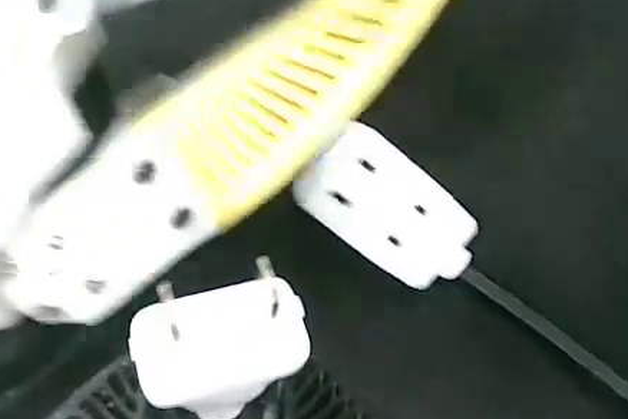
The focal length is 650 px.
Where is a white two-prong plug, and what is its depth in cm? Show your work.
Position in the image: (207, 350)
Opposite edges: (136, 368), (304, 323)
Apparent span = sqrt((304 - 136)**2 + (368 - 323)**2) = 174 px
True span ~ 2.9 cm
Depth = focal length * true span / apparent span = 650 * 2.9 / 174 = 10.8 cm
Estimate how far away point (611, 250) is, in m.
0.209
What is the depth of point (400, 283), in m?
0.211
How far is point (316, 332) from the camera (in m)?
0.214
